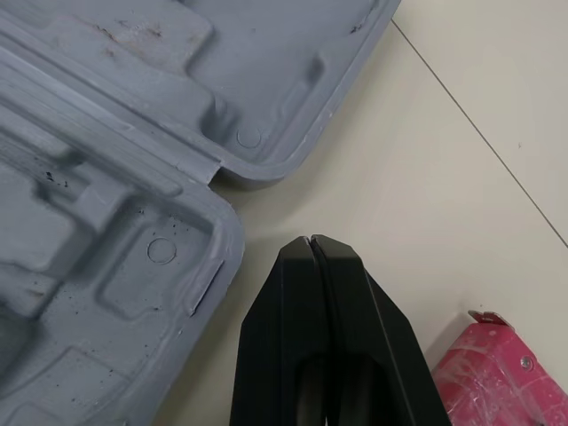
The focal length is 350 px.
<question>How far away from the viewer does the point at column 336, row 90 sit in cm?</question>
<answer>Approximately 10.5 cm</answer>
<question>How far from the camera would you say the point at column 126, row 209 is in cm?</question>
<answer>Approximately 9.9 cm</answer>
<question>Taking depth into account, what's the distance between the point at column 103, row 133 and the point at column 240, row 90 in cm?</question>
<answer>Approximately 4.8 cm</answer>
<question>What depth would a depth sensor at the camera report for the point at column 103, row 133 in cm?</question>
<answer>Approximately 8.8 cm</answer>
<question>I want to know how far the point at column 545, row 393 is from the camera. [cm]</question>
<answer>Approximately 10.6 cm</answer>
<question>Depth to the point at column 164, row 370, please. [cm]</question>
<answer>Approximately 8.1 cm</answer>
